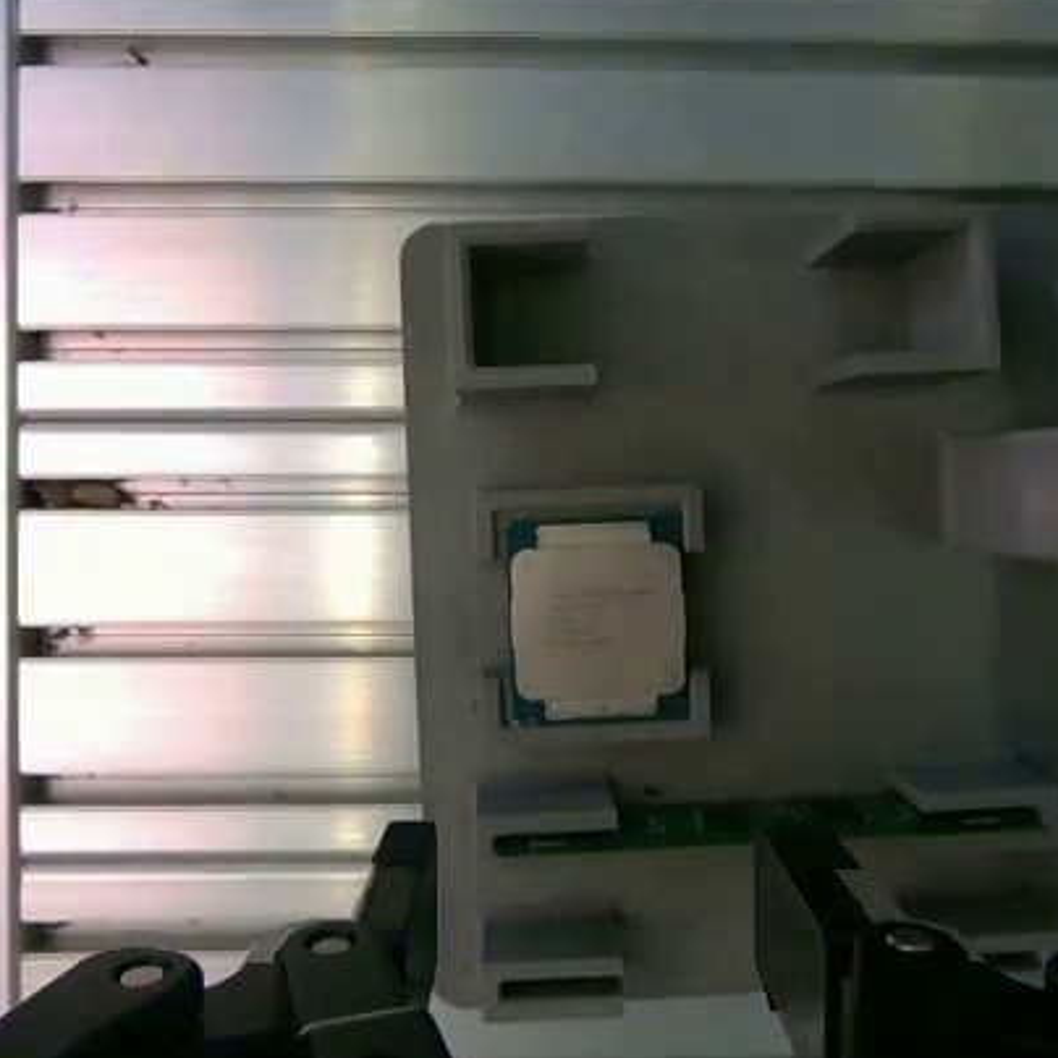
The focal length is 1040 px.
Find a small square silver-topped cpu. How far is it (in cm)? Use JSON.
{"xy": [595, 593], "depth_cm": 25.8}
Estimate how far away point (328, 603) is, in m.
0.277
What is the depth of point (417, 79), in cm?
27.9
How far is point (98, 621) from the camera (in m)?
0.276
